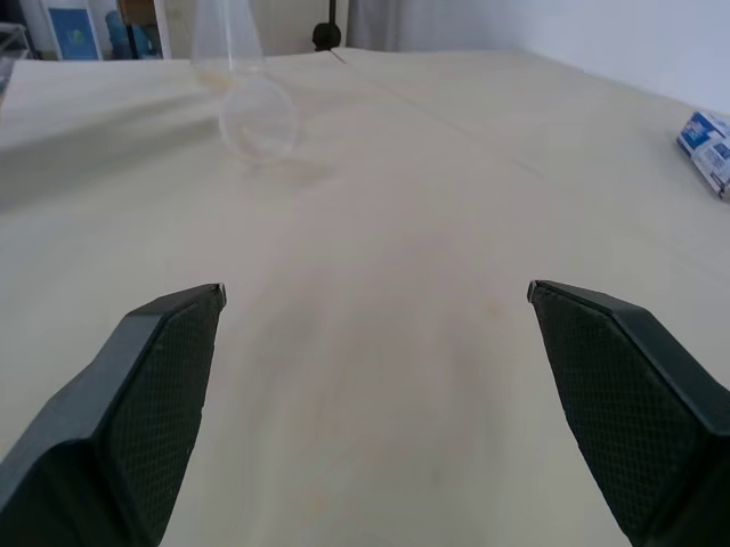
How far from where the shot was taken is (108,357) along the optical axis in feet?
0.215

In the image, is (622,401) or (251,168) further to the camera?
(251,168)

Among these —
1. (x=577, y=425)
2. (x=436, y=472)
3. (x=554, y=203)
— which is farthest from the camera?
(x=554, y=203)

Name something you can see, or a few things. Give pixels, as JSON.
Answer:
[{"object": "funnel", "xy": [258, 119]}]

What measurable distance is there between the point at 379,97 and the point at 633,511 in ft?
1.723

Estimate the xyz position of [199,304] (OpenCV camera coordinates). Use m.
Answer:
(-0.031, 0.006, 0.088)

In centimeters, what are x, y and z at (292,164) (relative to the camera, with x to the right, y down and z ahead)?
(-5.2, -8.6, 35.6)

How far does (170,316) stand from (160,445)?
0.020 meters

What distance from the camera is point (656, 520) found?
63 mm

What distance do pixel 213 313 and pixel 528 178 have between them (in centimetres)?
33.9

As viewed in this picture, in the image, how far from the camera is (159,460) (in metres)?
0.067

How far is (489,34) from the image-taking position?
0.915m

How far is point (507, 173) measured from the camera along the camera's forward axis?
38.0 cm

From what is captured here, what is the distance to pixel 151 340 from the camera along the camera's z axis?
6.9 cm

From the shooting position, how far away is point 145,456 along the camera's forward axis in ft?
0.208

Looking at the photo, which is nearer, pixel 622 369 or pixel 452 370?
pixel 622 369

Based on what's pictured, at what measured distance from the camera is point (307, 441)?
162mm

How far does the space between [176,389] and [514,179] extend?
1.146 feet
